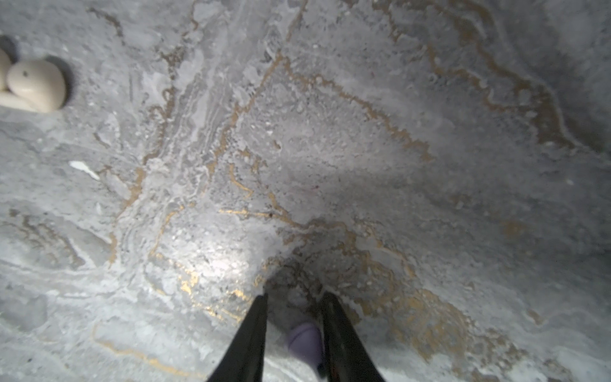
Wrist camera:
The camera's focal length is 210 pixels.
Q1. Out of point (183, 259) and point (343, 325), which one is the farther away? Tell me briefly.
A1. Point (183, 259), I'd say.

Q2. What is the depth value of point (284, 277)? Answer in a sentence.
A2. That's 9.7cm.

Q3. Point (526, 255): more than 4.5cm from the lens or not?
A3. Yes

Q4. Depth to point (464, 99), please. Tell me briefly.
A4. About 8.6cm from the camera.

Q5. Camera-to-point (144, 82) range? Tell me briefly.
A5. 9.1cm, roughly.

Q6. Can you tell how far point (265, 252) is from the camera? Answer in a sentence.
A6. Its depth is about 9.6cm.

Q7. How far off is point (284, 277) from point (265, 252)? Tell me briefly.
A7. approx 1.4cm

